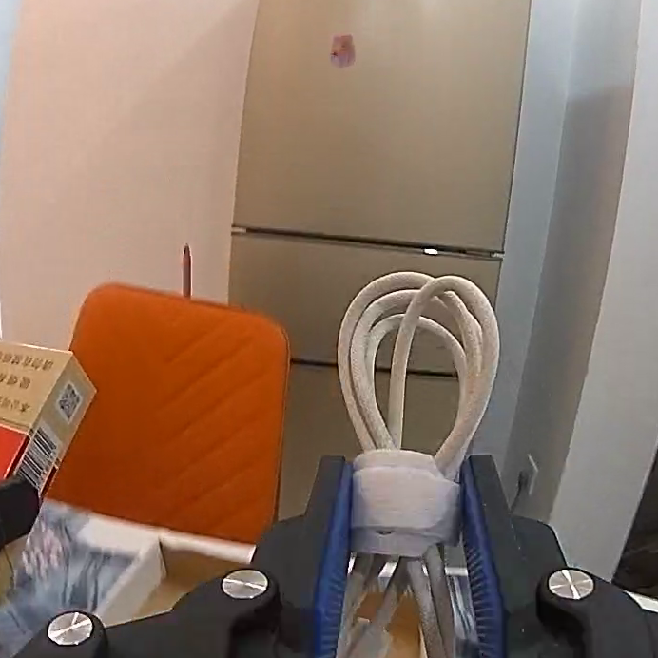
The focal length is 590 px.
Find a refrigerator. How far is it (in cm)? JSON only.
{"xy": [382, 106], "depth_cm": 101.7}
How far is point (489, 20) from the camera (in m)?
0.987
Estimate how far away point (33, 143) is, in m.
1.443
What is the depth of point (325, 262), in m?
1.081
